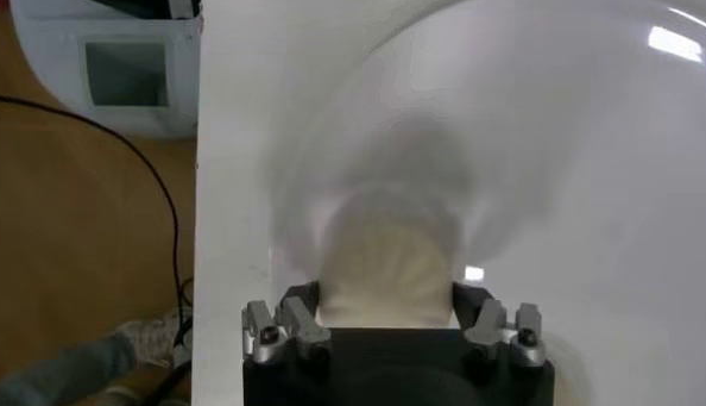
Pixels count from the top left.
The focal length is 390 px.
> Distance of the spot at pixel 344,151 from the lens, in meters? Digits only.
0.228
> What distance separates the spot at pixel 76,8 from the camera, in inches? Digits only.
31.0
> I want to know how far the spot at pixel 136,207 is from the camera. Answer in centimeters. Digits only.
107.7
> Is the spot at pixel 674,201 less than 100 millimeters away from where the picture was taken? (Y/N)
N
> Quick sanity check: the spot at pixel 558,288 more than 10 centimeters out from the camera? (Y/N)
Y
